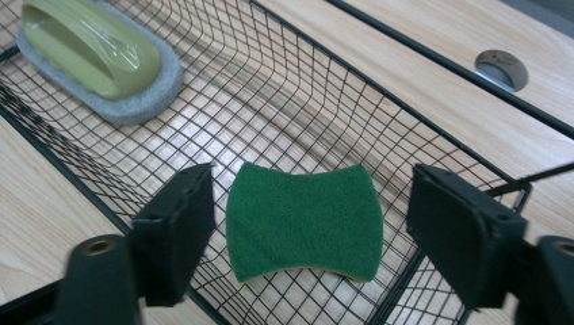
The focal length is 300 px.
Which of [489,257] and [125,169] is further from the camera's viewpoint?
[125,169]

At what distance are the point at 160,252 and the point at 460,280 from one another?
7.3cm

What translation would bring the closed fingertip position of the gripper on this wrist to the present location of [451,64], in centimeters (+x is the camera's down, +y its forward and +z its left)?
(-4.7, 1.0, -6.0)

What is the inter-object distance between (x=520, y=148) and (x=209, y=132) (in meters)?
0.259

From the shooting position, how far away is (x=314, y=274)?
20.0 centimetres

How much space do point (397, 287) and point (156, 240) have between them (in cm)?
18.2

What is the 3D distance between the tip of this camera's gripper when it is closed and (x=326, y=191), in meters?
0.086

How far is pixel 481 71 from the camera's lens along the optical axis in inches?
11.33

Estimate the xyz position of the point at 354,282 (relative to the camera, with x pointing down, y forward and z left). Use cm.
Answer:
(8.2, 19.9, -4.6)

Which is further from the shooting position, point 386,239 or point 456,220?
point 386,239

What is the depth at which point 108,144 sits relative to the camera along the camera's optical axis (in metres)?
0.228

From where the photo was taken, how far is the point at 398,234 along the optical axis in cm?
21.2

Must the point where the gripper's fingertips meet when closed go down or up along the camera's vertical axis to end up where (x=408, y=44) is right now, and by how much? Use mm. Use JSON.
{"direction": "up", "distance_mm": 58}

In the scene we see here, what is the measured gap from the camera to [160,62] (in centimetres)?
23.1

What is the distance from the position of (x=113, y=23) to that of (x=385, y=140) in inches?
9.00

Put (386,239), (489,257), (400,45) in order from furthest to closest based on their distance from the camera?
(400,45) → (386,239) → (489,257)

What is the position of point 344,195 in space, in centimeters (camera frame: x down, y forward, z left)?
(2.2, 19.5, -3.8)

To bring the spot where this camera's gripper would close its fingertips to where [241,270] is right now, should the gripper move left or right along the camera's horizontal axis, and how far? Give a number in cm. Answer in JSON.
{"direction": "left", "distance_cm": 3.6}

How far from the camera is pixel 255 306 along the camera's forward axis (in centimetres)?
19.1

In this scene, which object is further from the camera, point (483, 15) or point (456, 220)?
point (483, 15)

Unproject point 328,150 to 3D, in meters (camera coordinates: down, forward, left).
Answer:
(-0.009, 0.233, -0.033)

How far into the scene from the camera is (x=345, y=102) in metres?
0.252

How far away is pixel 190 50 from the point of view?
0.266m

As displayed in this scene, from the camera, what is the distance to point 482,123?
0.829 feet

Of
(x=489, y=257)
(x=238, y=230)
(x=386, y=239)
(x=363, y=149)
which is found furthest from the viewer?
(x=363, y=149)

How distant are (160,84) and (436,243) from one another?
0.219m

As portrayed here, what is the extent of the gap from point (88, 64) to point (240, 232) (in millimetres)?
171
